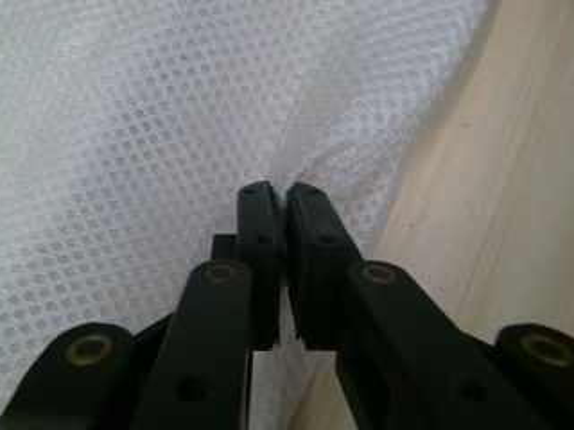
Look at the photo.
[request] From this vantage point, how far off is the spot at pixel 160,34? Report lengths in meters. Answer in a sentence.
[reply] The camera sees the spot at pixel 160,34 at a depth of 0.12 m.
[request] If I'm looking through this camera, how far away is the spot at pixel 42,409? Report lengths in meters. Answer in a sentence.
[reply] Looking through the camera, the spot at pixel 42,409 is about 0.05 m away.
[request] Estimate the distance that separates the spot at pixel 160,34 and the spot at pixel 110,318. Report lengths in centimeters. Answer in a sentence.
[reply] The spot at pixel 110,318 lies at a distance from the spot at pixel 160,34 of about 9 cm.
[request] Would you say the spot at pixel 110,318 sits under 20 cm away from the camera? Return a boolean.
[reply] True
